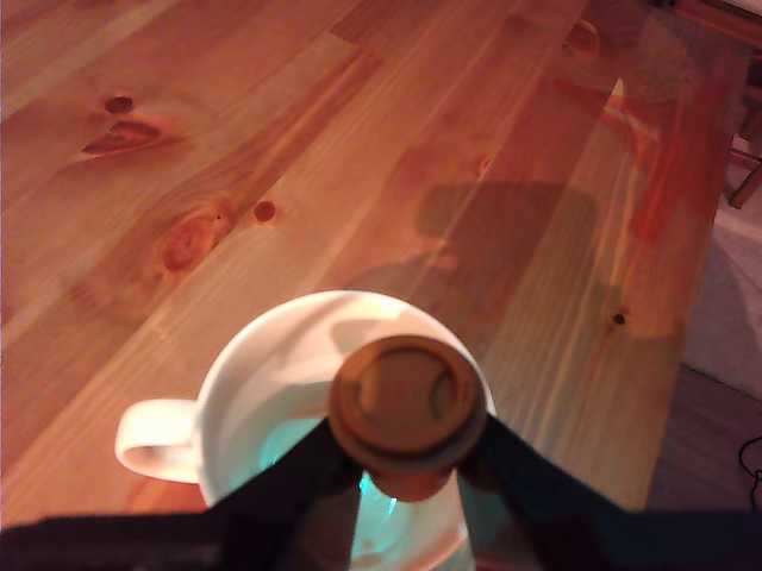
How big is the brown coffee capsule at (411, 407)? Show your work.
Real size ≈ 2.8 cm
Edges: (354, 459), (466, 359)
Apparent size = sqrt((466 - 354)^2 + (459 - 359)^2) = 150 px
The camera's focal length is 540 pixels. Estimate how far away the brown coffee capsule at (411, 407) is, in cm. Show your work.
Distance from the camera = focal length * real size / apparent size = 540 * 2.8 / 150 = 10.1 cm
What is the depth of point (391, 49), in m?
0.361
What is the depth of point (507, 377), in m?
0.249
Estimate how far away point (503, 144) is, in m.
0.330
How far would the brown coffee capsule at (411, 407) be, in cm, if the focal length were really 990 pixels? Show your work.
Distance from the camera = focal length * real size / apparent size = 990 * 2.8 / 150 = 18.5 cm
